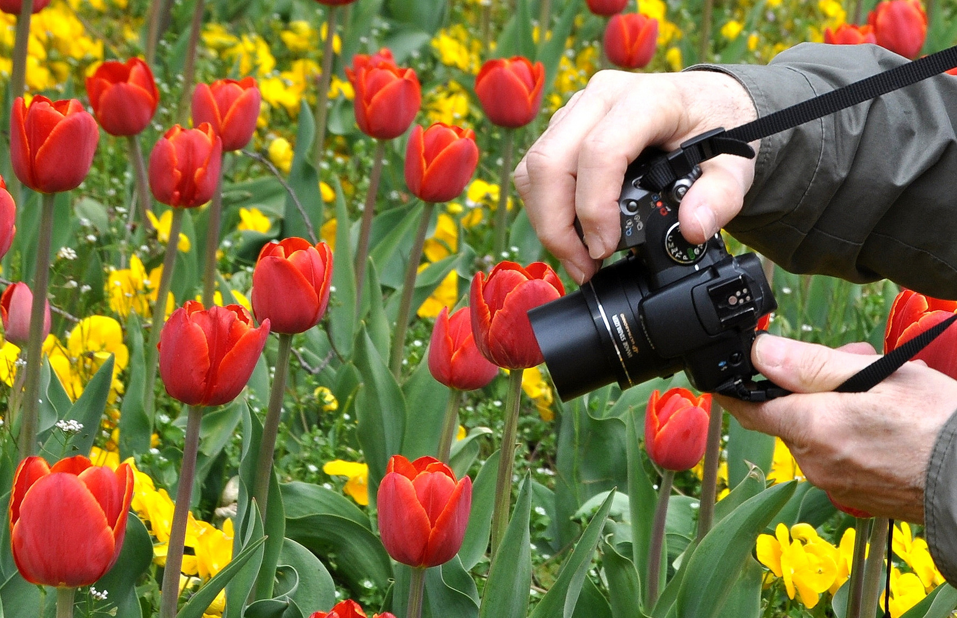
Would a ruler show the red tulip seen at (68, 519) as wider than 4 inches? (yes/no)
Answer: No.
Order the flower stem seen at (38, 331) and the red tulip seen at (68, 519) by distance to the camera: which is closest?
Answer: The red tulip.
